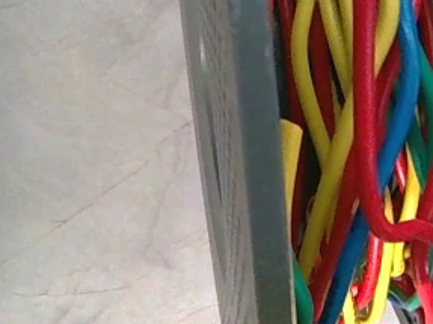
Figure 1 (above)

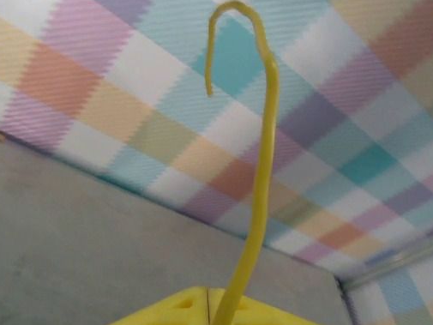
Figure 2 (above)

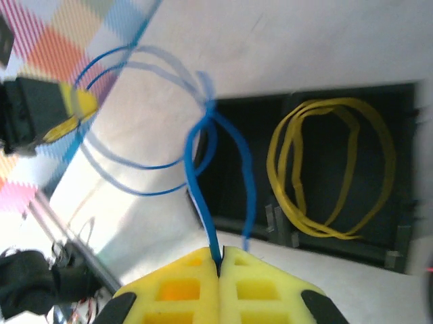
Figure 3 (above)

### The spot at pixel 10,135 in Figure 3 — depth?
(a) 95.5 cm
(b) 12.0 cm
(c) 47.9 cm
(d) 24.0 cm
d

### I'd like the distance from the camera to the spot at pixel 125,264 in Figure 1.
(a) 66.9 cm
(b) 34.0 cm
b

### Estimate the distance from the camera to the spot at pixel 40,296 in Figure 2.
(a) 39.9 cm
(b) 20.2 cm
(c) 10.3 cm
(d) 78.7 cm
a

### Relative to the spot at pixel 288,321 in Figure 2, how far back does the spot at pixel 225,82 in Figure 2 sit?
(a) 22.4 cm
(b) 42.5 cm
b

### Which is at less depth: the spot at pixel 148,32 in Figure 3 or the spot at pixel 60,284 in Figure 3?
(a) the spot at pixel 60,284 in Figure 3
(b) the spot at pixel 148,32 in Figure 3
a

